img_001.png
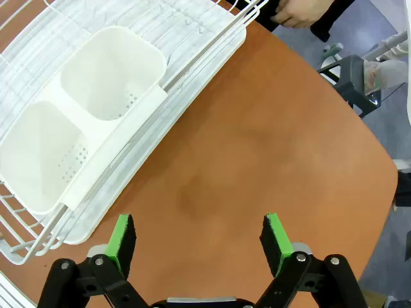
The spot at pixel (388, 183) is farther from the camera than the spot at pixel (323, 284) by 28.2 cm.
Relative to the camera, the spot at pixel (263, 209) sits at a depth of 31.9 cm.
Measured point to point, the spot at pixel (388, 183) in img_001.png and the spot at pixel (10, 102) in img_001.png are 71.1 cm apart.
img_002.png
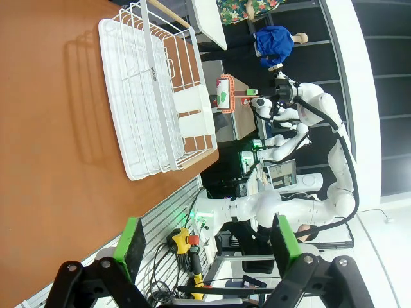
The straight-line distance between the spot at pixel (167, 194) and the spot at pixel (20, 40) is 53.6 cm.
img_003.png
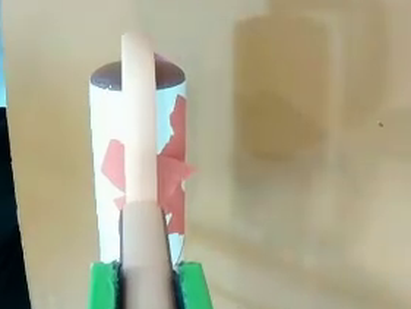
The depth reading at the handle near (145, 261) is 15.5 cm.
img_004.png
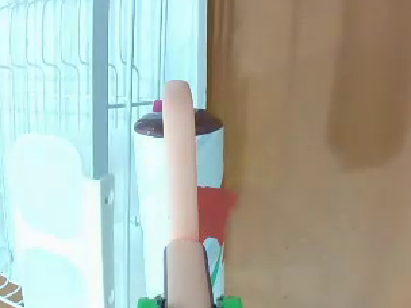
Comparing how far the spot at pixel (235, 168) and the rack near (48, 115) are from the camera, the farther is the rack near (48, 115).
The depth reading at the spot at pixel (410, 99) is 33.7 cm.
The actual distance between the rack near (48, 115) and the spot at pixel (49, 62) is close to 5.9 cm.
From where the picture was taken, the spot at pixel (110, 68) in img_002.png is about 49.1 cm away.
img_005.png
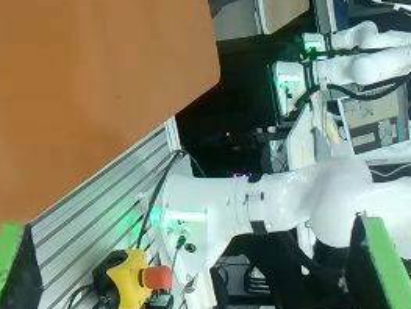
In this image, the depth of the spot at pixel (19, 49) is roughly 54.6 cm.
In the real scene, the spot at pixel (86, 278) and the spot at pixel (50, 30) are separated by 37.4 cm, point to point.
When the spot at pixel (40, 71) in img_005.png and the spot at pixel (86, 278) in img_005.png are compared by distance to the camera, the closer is the spot at pixel (40, 71) in img_005.png.
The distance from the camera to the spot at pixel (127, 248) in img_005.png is 90.8 cm.
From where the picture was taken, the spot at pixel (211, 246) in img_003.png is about 33.0 cm away.
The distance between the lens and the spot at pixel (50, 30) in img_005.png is 60.1 cm.
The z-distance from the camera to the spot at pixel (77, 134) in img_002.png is 39.1 cm.
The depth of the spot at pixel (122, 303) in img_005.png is 81.4 cm.
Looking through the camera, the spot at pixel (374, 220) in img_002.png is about 246.0 cm away.
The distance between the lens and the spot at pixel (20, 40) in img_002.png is 26.4 cm.
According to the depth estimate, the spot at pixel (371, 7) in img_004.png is 34.2 cm from the camera.
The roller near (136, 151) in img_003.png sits 18.8 cm from the camera.
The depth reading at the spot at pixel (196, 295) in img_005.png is 104.6 cm.
